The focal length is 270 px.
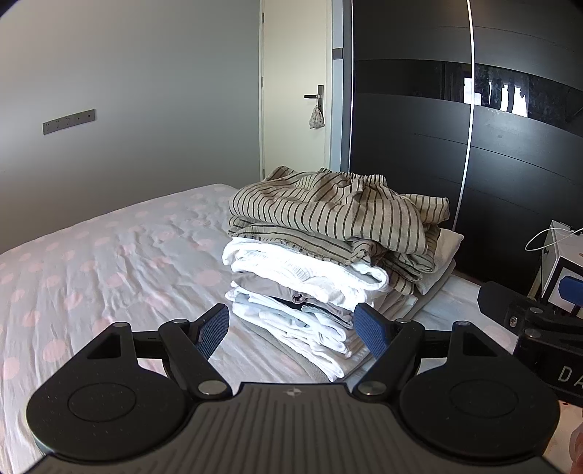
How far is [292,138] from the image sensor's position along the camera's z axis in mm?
2183

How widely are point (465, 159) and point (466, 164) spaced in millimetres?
35

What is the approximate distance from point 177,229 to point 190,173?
1400mm

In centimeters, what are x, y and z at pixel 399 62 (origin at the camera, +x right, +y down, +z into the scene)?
(67.1, -116.3, 136.2)

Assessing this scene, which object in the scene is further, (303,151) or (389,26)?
(303,151)

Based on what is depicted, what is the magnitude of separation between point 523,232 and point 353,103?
1426 millimetres

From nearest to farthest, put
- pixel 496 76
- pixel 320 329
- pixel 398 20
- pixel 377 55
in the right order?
pixel 320 329
pixel 496 76
pixel 398 20
pixel 377 55

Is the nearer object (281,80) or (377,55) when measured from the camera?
(377,55)

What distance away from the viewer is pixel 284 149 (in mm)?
2289

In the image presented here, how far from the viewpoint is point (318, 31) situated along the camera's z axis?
1.624 metres

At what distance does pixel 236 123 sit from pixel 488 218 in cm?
211.6

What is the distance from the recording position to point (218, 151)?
2.196m

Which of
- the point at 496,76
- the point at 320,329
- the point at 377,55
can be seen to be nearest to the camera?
the point at 320,329

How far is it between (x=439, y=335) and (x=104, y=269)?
0.816 meters

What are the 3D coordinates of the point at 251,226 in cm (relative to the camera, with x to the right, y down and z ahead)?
(-6.0, -2.3, 36.9)

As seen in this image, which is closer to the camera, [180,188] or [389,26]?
[389,26]

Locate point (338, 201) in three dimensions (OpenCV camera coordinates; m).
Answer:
(0.056, -0.055, 0.346)

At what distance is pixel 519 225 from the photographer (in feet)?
3.764

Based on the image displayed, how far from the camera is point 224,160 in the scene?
226.8cm

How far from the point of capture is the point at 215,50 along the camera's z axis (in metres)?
1.813

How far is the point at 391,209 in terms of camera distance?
32.6cm

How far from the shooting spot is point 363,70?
1.584m

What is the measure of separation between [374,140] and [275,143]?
95.9cm
